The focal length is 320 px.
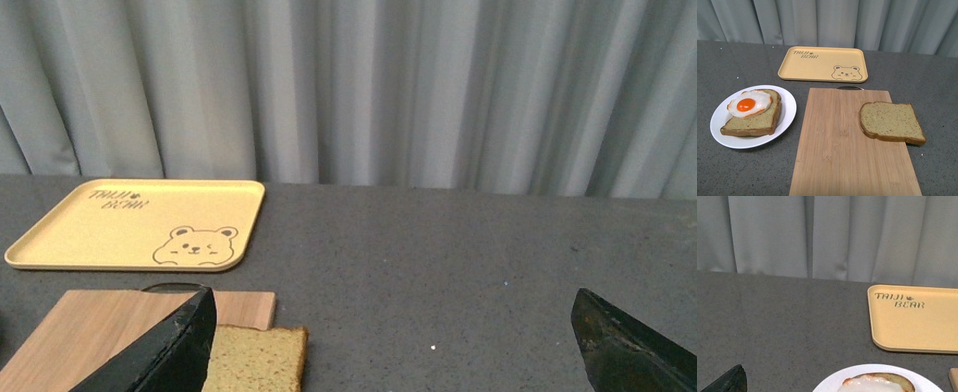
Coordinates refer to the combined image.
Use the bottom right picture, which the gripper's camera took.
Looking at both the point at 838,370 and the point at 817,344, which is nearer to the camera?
the point at 838,370

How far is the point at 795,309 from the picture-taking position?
64.7cm

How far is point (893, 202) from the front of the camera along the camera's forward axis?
0.65 m

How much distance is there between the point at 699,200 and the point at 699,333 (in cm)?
30.0

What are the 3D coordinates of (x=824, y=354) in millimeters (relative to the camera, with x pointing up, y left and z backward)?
(-101, 5, -525)

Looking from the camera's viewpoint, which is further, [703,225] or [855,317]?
[703,225]

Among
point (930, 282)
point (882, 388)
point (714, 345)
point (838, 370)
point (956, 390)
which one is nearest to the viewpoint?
point (882, 388)

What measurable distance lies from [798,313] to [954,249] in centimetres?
37.6

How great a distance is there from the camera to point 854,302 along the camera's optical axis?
68.2 cm

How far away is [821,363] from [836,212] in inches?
13.15

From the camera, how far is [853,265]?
0.74m

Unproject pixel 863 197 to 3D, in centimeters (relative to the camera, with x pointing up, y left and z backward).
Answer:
(19.7, -7.7, -66.7)

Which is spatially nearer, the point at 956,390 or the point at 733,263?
the point at 956,390

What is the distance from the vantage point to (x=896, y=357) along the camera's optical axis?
52.3cm

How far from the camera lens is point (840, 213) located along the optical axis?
2.236ft

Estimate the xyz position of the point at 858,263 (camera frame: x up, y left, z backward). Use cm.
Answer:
(7.1, -7.3, -74.0)

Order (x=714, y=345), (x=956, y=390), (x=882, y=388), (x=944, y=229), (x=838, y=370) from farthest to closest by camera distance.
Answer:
(x=944, y=229), (x=714, y=345), (x=838, y=370), (x=956, y=390), (x=882, y=388)

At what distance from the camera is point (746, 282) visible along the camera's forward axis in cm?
74.6

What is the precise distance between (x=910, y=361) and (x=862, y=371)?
0.364ft

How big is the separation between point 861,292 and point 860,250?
9.5cm

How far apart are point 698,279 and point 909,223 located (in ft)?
1.62

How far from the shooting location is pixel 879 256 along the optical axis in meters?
0.72

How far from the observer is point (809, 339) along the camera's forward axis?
0.56 meters
